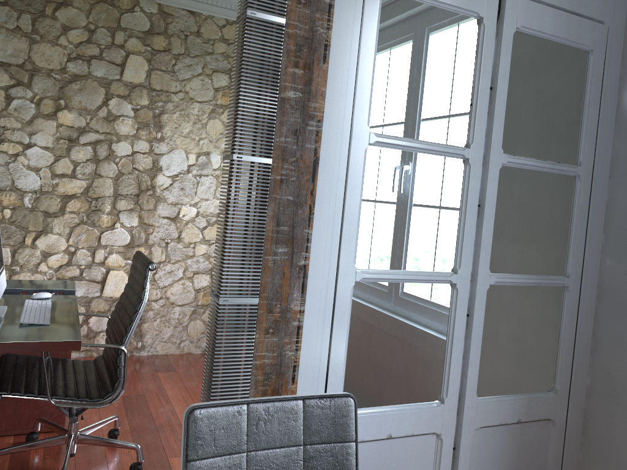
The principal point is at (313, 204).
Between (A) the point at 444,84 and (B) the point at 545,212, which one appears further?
(B) the point at 545,212

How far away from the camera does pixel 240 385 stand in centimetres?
153

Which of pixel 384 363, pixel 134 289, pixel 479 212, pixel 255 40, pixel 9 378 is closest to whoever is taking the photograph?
pixel 255 40

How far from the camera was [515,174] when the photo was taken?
6.45ft

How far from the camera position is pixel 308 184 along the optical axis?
1599 millimetres

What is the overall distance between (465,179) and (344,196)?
480 mm

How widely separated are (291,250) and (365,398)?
57 centimetres

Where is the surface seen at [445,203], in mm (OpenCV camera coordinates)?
(448, -4, 1840)

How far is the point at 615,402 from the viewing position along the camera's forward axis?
2064 millimetres

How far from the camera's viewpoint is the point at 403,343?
180 cm

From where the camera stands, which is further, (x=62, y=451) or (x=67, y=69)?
(x=67, y=69)

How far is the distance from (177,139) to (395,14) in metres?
2.95

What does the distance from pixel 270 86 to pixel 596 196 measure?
141 cm

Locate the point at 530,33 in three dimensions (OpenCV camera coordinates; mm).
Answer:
(784, -619, 1957)

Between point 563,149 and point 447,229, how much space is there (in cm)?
61

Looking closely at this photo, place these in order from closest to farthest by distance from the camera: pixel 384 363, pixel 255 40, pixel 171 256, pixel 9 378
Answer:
pixel 255 40, pixel 384 363, pixel 9 378, pixel 171 256

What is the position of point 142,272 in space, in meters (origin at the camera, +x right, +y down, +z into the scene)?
(-0.80, 0.32, 2.55)

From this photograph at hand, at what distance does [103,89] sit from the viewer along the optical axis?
4.10 m

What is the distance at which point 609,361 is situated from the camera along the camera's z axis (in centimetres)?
210

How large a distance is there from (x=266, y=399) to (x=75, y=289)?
222 cm

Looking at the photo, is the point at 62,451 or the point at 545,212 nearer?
the point at 545,212

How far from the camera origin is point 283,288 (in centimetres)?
158

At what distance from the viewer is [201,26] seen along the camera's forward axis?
4379 mm
